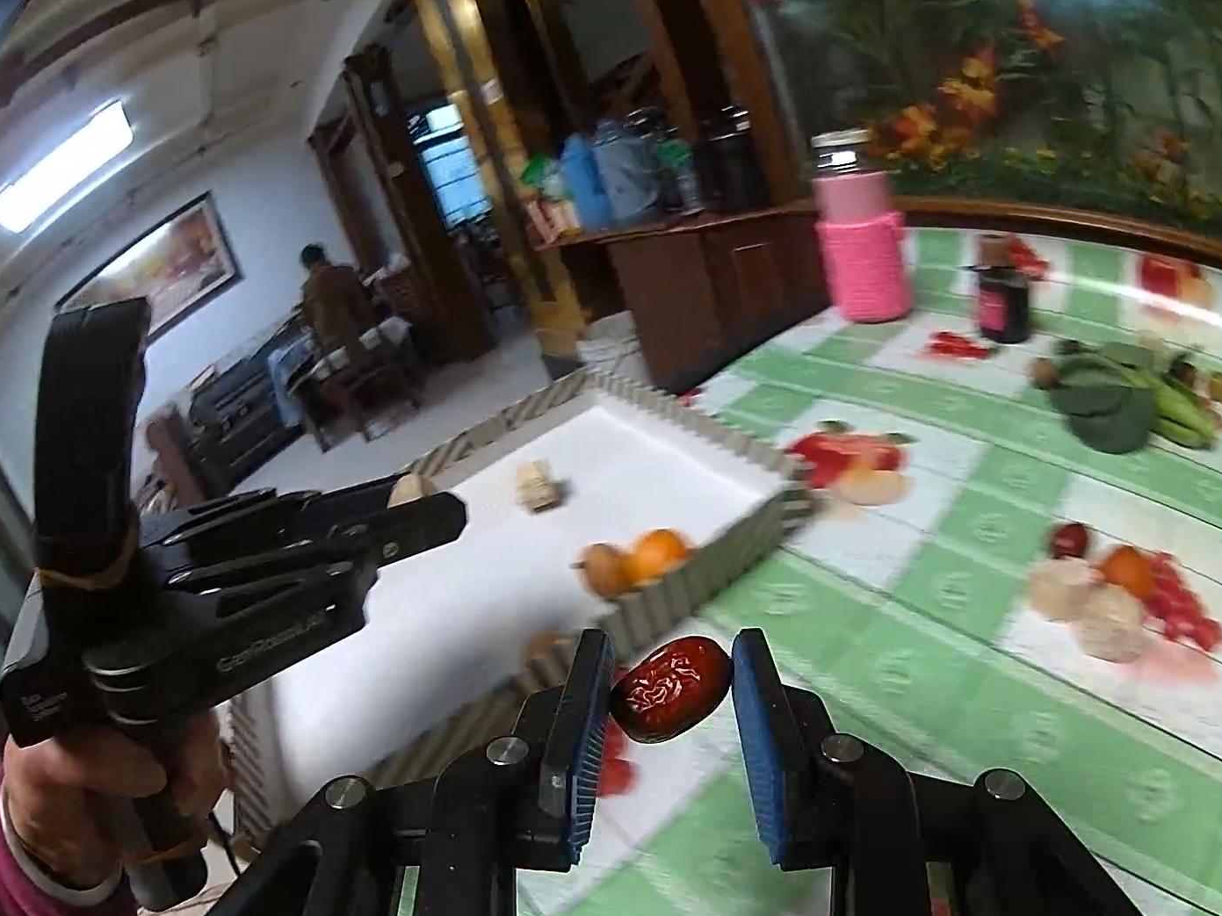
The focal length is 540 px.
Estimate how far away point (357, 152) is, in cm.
333.3
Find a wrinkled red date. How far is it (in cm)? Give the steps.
Location: (679, 684)
Endpoints: (623, 729), (722, 650)
Size in pixels = √((722 − 623)² + (729 − 650)²) = 127 px
Actual size ≈ 2.8 cm
Depth = focal length × actual size ÷ size in pixels = 540 × 2.8 ÷ 127 = 11.9 cm
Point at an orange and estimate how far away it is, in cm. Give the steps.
Location: (659, 550)
Endpoints: (628, 572), (682, 536)
Size in pixels = √((682 − 628)² + (572 − 536)²) = 65 px
Actual size ≈ 3.1 cm
Depth = focal length × actual size ÷ size in pixels = 540 × 3.1 ÷ 65 = 25.8 cm
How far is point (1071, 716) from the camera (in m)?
0.157
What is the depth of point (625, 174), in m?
1.389
